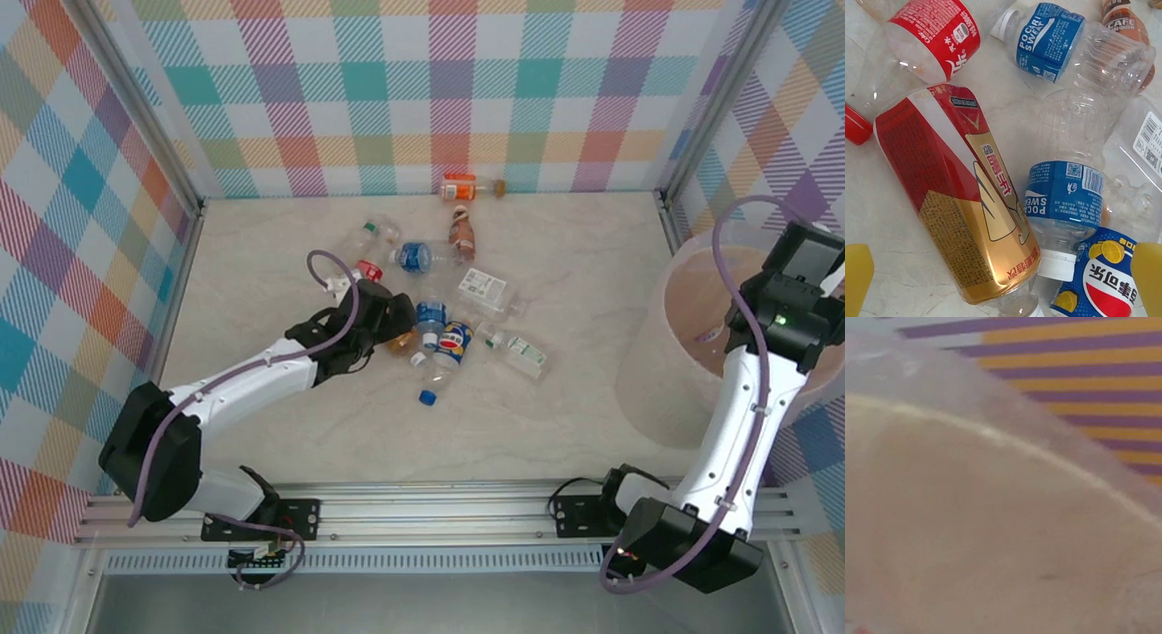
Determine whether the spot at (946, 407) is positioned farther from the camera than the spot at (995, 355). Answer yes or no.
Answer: No
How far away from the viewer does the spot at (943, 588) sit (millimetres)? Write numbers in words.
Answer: Two hundred twenty-three millimetres
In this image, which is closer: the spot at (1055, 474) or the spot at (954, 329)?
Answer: The spot at (1055, 474)
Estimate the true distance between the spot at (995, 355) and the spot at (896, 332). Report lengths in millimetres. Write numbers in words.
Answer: Fifty millimetres
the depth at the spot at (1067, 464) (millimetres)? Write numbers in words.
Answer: One hundred seventy millimetres
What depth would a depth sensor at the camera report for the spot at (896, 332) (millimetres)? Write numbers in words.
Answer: Two hundred fifty-two millimetres
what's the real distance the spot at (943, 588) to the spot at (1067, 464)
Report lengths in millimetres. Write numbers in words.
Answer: Seventy-five millimetres
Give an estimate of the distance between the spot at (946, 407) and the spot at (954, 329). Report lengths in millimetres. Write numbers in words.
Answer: Sixty-three millimetres
